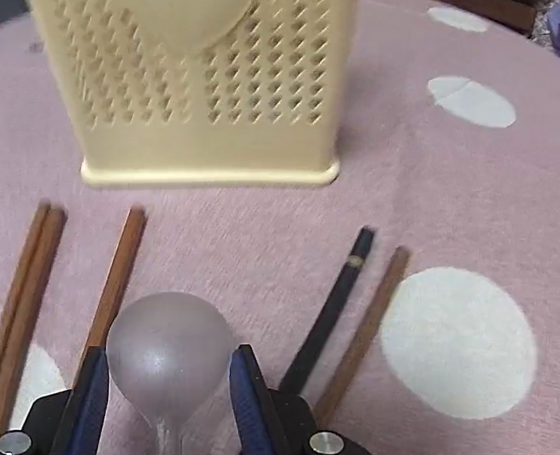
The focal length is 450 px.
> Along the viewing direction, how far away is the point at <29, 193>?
around 212 millimeters
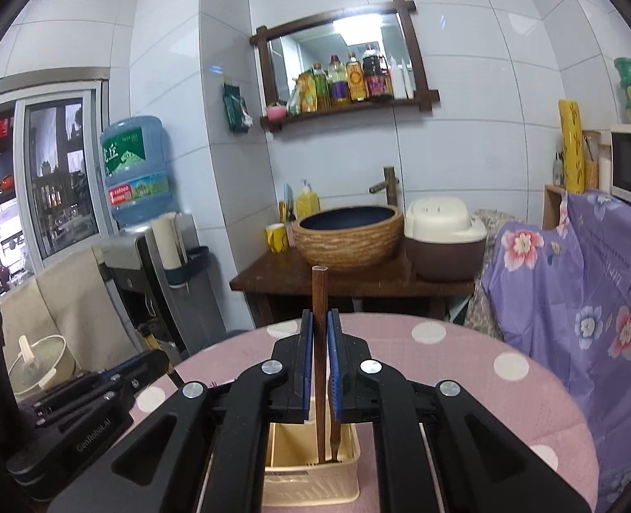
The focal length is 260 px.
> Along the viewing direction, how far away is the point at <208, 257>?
around 880 millimeters
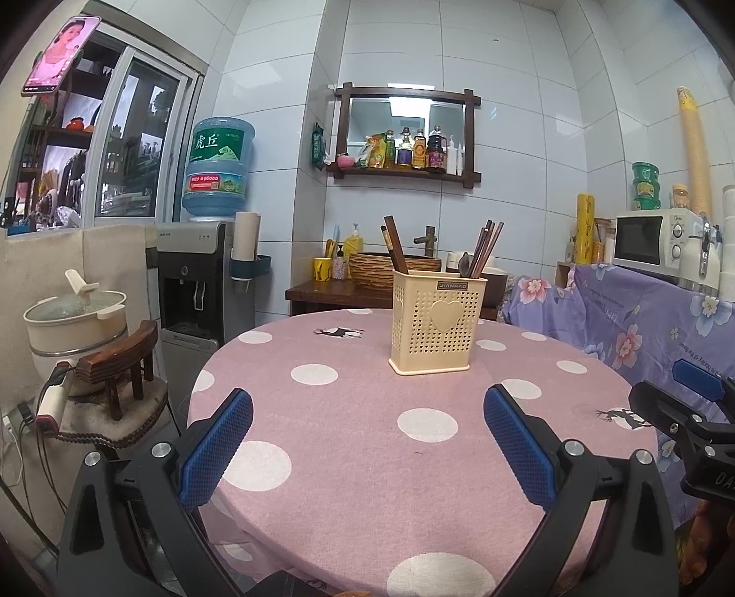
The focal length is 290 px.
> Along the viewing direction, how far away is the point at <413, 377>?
around 430 millimeters
